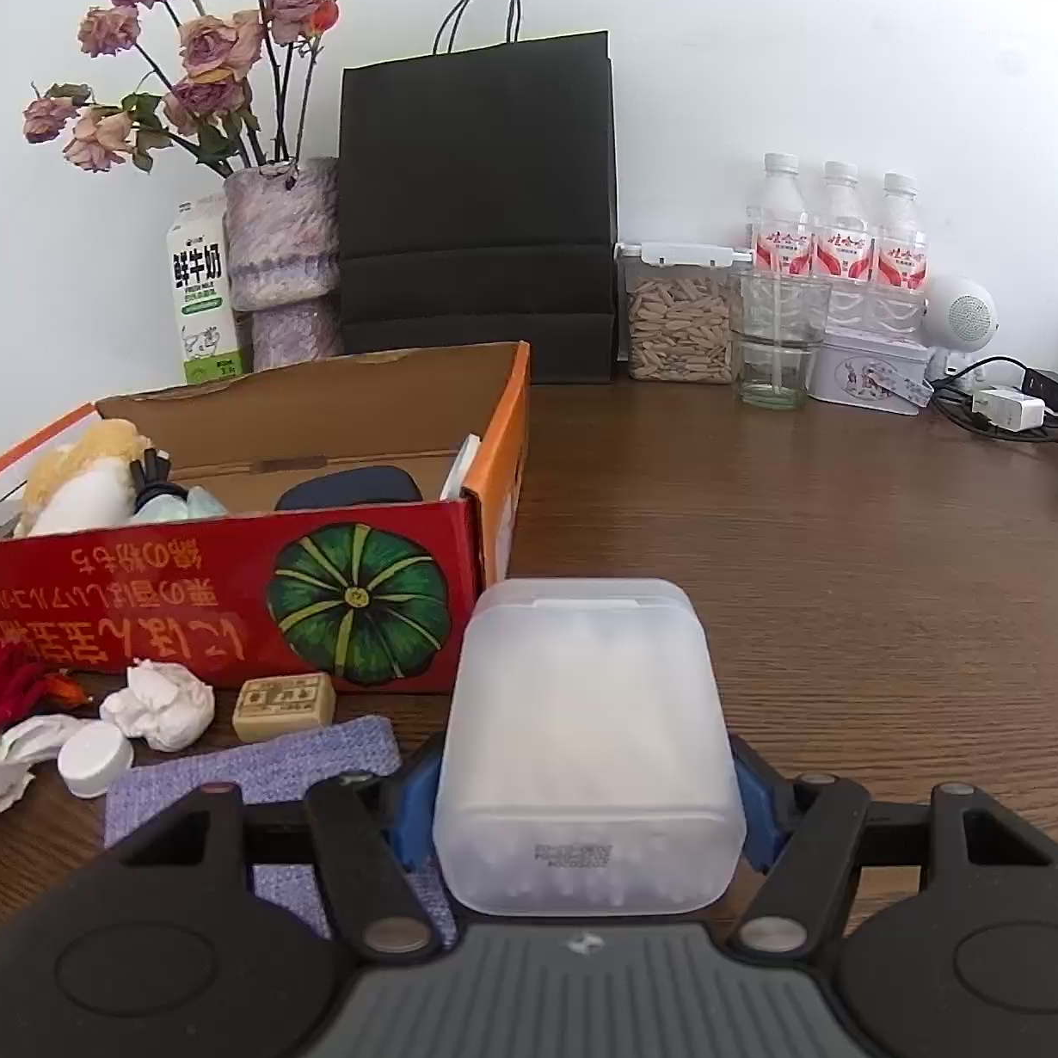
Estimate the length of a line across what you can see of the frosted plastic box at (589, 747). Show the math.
True span ≈ 5.1 cm
Edge pixels: (445, 747), (730, 747)
Apparent span = 730 - 445 = 285 px
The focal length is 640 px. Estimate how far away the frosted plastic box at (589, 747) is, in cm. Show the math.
Distance from the camera = focal length · true span / apparent span = 640 · 5.1 / 285 = 11.5 cm
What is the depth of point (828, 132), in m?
0.480
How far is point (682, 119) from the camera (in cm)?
49.6
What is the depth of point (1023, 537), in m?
0.308
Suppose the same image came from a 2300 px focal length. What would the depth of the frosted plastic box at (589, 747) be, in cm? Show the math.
Distance from the camera = focal length · true span / apparent span = 2300 · 5.1 / 285 = 41.2 cm
